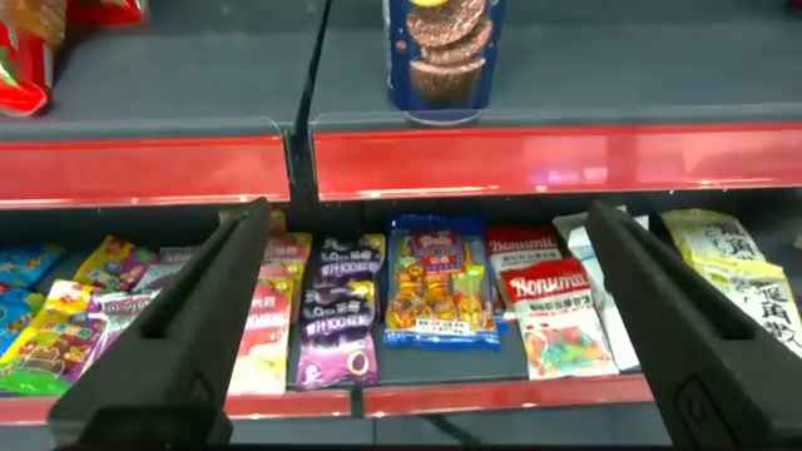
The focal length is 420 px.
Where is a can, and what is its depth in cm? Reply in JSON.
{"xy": [444, 31], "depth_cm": 20.5}
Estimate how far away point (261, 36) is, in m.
0.34
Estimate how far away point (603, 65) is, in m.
0.29
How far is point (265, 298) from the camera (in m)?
0.61
